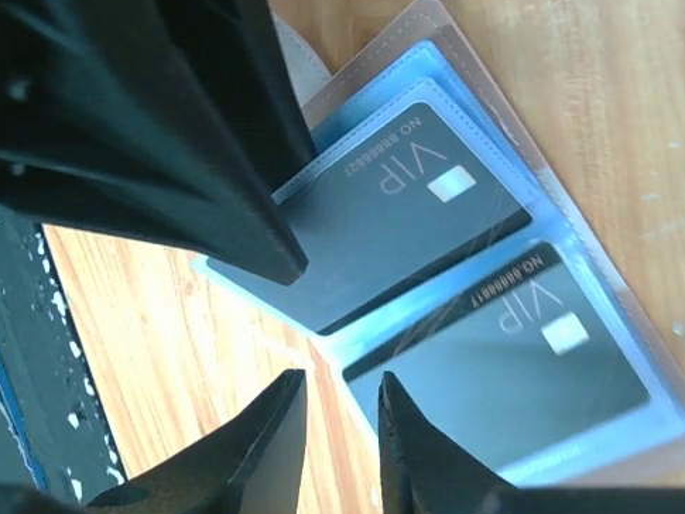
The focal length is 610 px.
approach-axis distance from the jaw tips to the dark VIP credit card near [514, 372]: 2.2 centimeters
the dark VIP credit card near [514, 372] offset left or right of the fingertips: right by 5.2 centimeters
